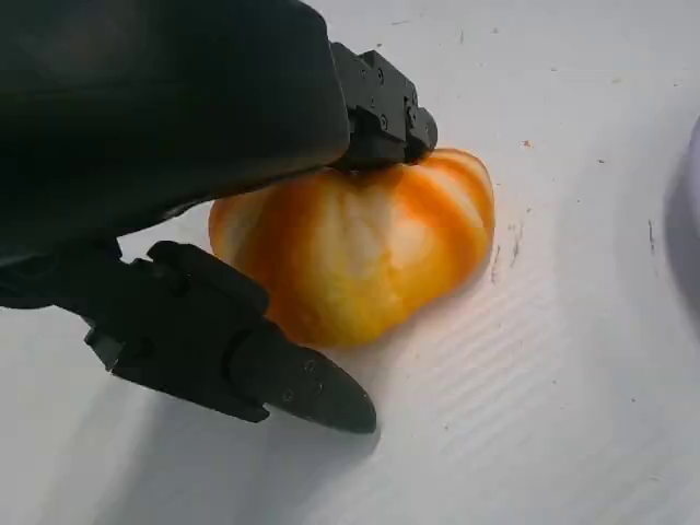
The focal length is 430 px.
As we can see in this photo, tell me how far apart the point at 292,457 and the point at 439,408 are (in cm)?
5.0

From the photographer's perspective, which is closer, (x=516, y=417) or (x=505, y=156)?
(x=516, y=417)

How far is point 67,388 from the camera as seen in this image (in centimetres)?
17.8

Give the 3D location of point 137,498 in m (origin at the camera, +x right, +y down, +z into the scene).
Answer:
(-0.074, 0.079, 0.143)

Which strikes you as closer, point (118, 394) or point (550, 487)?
point (550, 487)

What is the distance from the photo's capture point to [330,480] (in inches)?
5.21

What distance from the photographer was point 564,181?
16.8 centimetres

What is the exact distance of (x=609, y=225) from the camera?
0.510 feet

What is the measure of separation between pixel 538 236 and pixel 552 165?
35 millimetres

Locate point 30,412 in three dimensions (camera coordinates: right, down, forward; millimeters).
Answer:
(-134, 61, 175)

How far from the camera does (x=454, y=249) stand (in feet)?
0.454

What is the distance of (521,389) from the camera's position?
0.439 feet

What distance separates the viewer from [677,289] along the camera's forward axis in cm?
14.0

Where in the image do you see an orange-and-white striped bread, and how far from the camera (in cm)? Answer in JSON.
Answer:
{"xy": [361, 246], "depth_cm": 13.0}

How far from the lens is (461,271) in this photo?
5.60 inches

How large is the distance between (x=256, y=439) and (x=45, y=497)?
0.080 metres

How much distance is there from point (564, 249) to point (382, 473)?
0.100 meters
